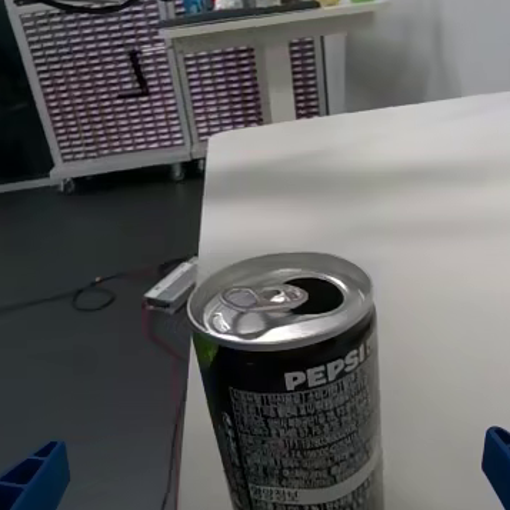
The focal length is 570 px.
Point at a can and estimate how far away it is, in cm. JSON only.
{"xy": [289, 370], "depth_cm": 13.8}
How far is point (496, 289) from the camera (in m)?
0.342
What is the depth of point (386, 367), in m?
0.287
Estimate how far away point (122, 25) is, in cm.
315.8
